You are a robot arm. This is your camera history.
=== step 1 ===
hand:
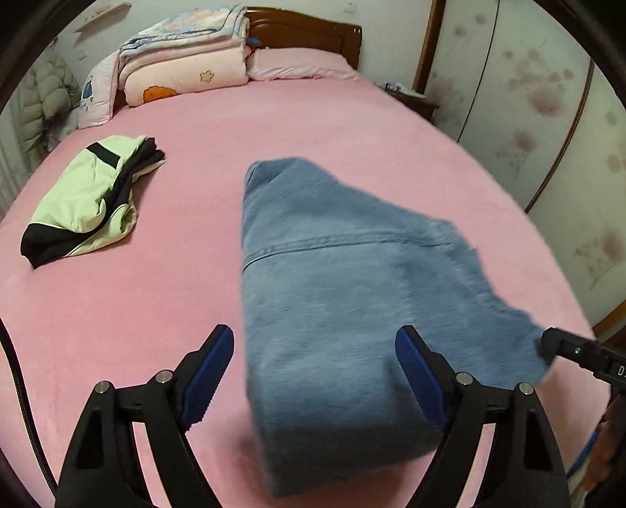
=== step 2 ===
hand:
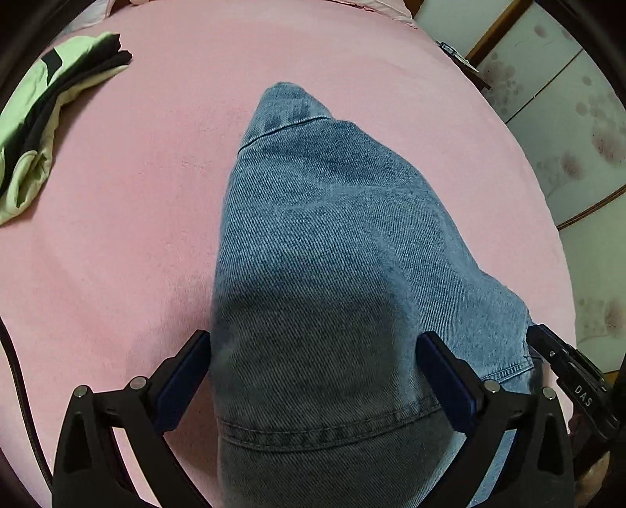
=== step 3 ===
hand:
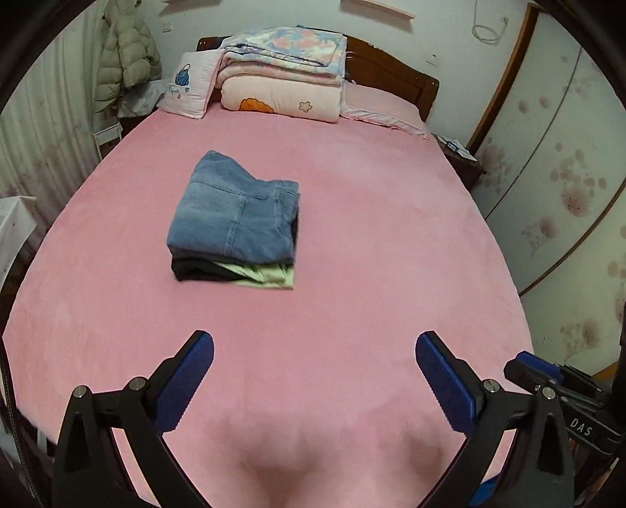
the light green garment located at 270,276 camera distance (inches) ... 19.5
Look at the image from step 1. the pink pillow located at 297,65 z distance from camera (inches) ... 38.5
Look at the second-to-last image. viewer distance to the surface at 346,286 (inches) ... 5.0
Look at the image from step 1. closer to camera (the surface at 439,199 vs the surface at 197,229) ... surface at 197,229
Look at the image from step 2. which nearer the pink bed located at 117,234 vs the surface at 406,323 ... pink bed located at 117,234
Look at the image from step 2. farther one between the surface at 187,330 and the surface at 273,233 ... surface at 273,233
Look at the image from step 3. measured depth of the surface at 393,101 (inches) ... 51.2
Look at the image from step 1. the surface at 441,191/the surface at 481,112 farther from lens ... surface at 481,112
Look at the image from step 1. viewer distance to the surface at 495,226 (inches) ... 13.7
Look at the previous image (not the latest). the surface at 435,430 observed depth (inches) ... 4.3
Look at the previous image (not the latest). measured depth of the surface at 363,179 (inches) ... 6.4
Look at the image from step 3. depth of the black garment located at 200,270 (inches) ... 18.6
